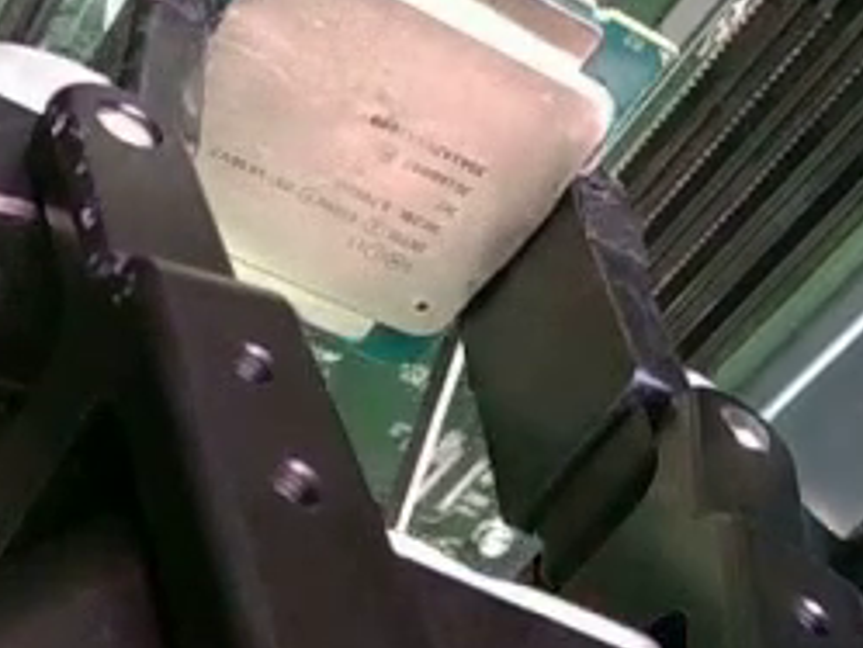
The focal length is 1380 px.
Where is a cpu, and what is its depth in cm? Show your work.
Location: (407, 109)
Opposite edges: (207, 56), (528, 233)
Span in the image = sqrt((528 - 207)**2 + (233 - 56)**2) = 367 px
Real span ~ 4.1 cm
Depth = focal length * real span / span in the image = 1380 * 4.1 / 367 = 15.4 cm
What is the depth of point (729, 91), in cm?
20.0
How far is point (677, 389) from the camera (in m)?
0.126
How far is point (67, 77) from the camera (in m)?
0.129
